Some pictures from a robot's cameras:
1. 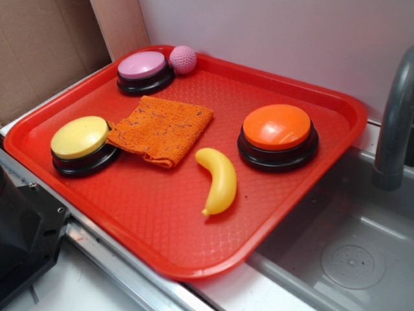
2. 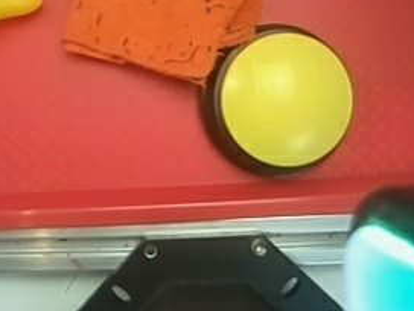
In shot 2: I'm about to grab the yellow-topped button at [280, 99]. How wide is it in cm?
Approx. 7.3 centimeters.
